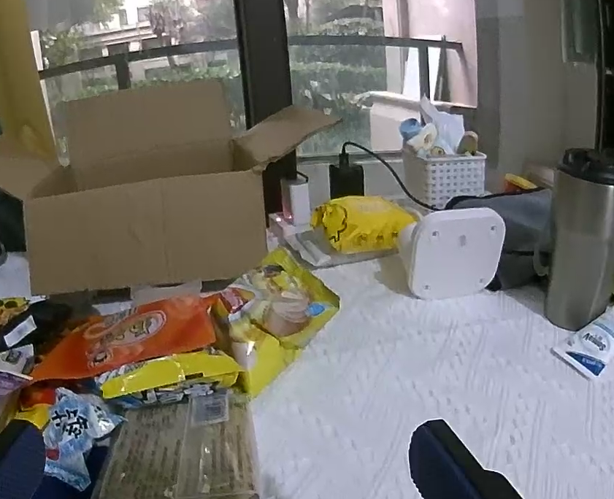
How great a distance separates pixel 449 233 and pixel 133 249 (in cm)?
32.5

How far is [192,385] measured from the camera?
28.9 centimetres

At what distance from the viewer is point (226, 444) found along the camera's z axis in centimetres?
24.8

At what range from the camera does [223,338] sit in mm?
332

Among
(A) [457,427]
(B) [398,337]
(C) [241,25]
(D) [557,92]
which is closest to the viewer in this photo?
(A) [457,427]

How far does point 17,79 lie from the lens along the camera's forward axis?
1.775 ft

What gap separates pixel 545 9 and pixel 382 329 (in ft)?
3.420

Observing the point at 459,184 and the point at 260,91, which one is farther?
the point at 260,91

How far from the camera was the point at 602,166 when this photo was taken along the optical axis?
1.096 feet

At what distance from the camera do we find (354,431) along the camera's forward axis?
30.0 cm

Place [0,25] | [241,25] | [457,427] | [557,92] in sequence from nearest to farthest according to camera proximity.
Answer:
1. [457,427]
2. [0,25]
3. [241,25]
4. [557,92]

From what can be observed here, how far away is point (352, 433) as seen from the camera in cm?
29.9

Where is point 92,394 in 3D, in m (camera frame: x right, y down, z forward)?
(-0.147, 0.100, 0.274)

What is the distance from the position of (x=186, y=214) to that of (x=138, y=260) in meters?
0.071

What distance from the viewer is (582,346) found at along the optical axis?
354mm

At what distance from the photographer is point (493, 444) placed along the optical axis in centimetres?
27.7

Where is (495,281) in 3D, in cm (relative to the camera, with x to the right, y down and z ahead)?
(21.3, 3.2, 47.5)

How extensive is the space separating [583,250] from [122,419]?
41.2 cm

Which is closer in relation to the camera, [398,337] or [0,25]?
[398,337]

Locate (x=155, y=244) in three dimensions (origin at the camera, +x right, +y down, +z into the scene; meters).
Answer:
(-0.161, -0.007, 0.461)

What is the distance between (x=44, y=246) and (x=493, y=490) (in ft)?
1.576

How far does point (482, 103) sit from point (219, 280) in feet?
2.702
